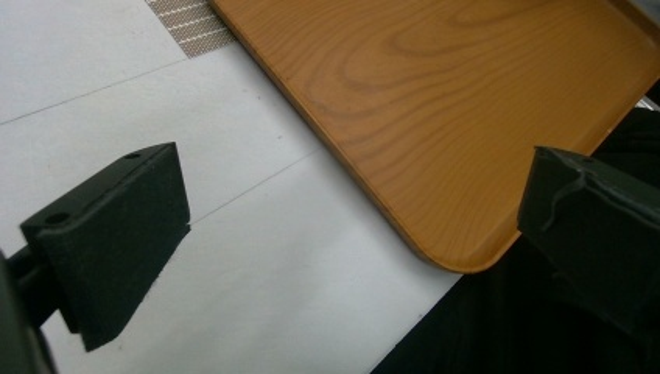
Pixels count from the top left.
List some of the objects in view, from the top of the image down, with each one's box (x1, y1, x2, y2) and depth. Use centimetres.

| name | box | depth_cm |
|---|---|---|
| brown wooden tray | [212, 0, 660, 273] | 23.2 |
| beige woven placemat | [146, 0, 235, 58] | 21.6 |

